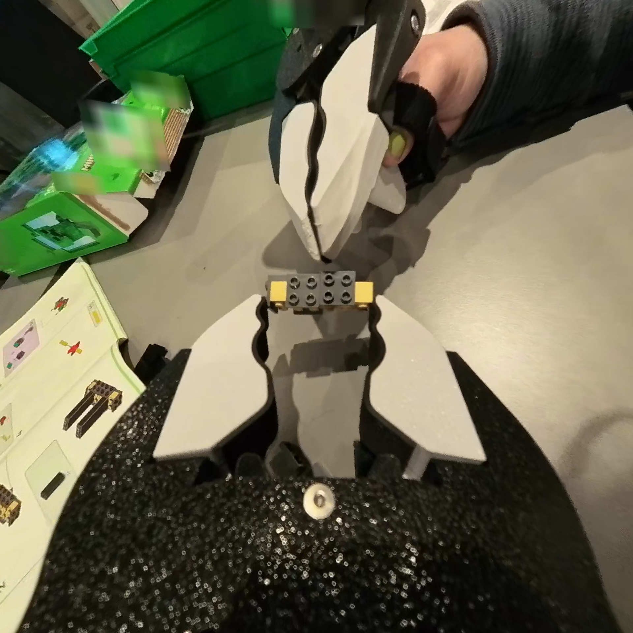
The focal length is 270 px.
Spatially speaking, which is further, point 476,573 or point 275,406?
point 275,406

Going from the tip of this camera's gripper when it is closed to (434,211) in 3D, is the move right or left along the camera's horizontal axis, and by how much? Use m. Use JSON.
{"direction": "right", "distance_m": 0.084}

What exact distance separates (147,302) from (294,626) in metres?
0.288

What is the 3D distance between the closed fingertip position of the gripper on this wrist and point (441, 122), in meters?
0.145

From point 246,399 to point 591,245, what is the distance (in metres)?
0.190

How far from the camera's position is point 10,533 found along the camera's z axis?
0.184m

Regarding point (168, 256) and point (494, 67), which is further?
point (168, 256)

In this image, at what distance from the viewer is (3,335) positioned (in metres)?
0.338

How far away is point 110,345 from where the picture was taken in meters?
0.250

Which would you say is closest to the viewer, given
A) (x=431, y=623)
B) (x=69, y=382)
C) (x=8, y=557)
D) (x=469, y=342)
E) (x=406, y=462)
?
(x=431, y=623)

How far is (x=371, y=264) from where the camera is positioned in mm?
189

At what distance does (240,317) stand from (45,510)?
22.1 cm

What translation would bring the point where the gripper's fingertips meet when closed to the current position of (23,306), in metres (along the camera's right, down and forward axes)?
(-0.405, -0.005, 0.223)

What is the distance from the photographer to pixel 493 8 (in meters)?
0.147

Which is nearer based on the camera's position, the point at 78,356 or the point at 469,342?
the point at 469,342

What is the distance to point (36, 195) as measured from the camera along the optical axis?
294 millimetres

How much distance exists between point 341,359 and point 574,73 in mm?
230

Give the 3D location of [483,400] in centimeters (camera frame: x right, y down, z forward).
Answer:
(4.7, 2.3, 7.4)

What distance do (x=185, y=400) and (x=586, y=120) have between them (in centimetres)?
28.5

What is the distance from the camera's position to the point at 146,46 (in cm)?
34.0

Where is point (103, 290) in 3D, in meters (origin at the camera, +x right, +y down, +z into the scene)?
(-0.246, -0.030, 0.306)

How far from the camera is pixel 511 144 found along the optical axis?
191 mm

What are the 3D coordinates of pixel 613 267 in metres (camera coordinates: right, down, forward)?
(0.150, -0.025, 0.134)

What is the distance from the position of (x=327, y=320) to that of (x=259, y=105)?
1.239 feet

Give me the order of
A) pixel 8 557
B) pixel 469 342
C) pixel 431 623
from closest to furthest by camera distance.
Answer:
pixel 431 623 → pixel 469 342 → pixel 8 557

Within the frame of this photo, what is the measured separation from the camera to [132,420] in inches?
2.67

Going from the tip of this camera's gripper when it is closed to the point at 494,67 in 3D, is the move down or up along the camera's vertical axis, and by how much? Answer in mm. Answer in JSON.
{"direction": "up", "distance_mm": 136}
